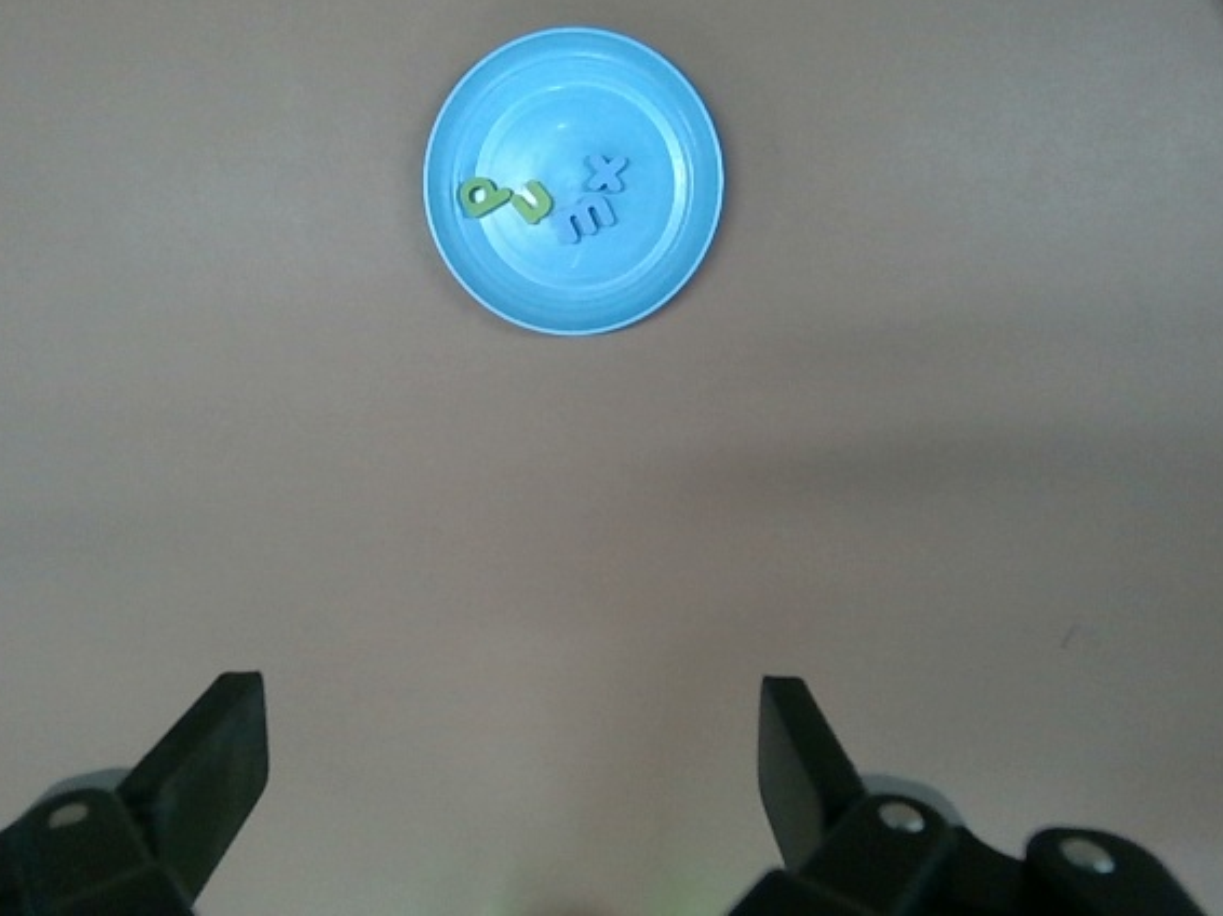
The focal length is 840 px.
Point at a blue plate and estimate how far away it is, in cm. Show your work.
Location: (573, 176)
Edges: (573, 29), (573, 333)
Apparent size = 333 - 29 = 304 px
True size: about 19.8 cm
Distance from the camera = focal length * true size / apparent size = 840 * 19.8 / 304 = 54.7 cm
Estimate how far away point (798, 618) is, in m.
0.627
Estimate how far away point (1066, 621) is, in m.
0.617
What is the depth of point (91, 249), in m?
0.606
